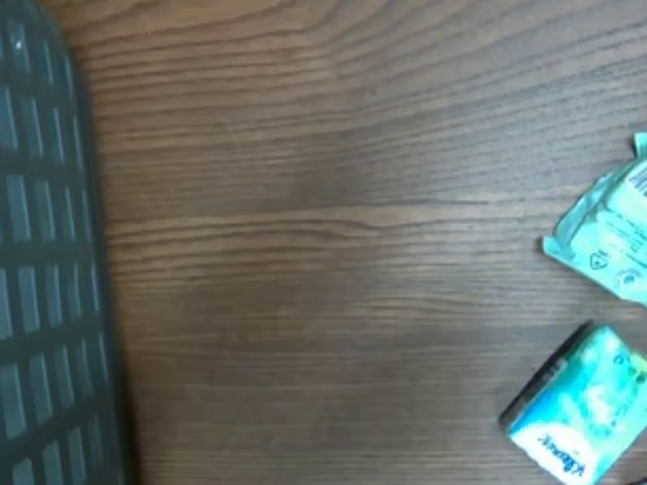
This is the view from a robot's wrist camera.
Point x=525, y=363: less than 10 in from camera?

No.

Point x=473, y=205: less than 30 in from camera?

Yes.

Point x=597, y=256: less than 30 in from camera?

Yes.

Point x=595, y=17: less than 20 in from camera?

Yes.

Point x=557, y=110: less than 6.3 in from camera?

No.

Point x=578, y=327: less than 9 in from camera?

No.

